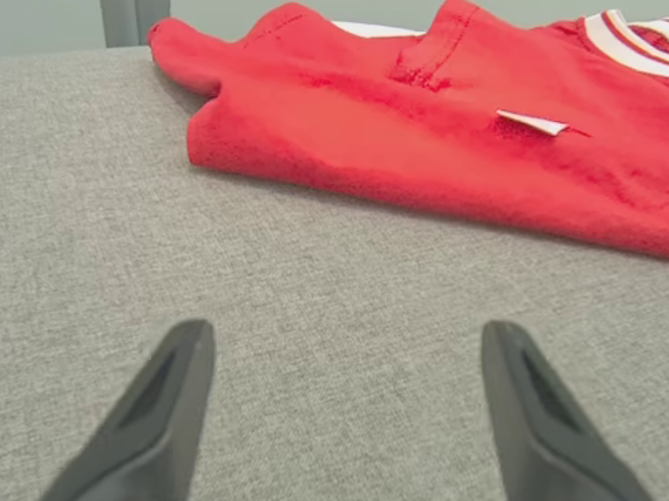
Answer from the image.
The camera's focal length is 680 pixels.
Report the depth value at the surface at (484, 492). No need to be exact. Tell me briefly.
It's 17 cm away.
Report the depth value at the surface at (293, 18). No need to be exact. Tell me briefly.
Close to 36 cm.
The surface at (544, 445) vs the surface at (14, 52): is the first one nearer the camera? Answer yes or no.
yes
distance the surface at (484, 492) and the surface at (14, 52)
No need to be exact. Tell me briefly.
Around 64 cm.
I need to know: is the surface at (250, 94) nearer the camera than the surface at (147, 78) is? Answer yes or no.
yes
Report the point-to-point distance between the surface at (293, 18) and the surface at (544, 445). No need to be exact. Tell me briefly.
~32 cm
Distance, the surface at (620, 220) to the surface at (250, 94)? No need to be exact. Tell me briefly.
15 cm
